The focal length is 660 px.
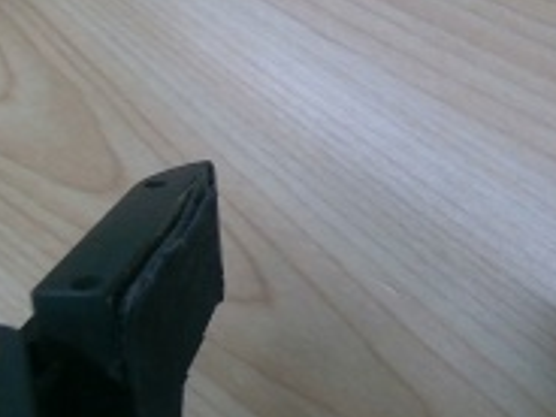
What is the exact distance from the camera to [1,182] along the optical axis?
0.145 meters

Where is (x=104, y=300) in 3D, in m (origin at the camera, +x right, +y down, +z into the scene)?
(-0.016, 0.008, 0.065)

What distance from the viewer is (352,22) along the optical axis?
0.501ft

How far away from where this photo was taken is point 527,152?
0.132 m

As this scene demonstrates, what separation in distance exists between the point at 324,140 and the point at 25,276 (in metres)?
0.063

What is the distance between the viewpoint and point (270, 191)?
13.6 centimetres

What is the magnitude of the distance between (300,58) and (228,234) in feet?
0.148

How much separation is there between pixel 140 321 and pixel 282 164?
73 millimetres

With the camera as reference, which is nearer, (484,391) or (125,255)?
(125,255)

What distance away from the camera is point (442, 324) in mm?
119

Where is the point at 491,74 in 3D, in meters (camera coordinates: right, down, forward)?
(0.048, -0.030, 0.141)

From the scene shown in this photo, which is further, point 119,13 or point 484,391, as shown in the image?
point 119,13

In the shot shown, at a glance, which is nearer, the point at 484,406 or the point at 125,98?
the point at 484,406

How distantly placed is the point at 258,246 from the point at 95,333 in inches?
2.60

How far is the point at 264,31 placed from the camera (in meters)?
0.154

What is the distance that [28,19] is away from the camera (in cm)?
16.5

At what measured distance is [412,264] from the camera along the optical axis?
0.124m

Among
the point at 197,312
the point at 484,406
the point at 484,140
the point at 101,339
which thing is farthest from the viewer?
the point at 484,140

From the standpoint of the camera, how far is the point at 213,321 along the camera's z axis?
0.125 metres

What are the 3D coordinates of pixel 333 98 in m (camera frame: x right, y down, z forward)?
(0.012, -0.024, 0.144)

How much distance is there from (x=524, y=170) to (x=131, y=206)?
0.083 m

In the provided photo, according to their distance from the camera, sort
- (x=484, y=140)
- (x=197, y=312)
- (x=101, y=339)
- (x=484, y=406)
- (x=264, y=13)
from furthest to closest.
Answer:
1. (x=264, y=13)
2. (x=484, y=140)
3. (x=484, y=406)
4. (x=197, y=312)
5. (x=101, y=339)

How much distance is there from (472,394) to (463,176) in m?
0.043
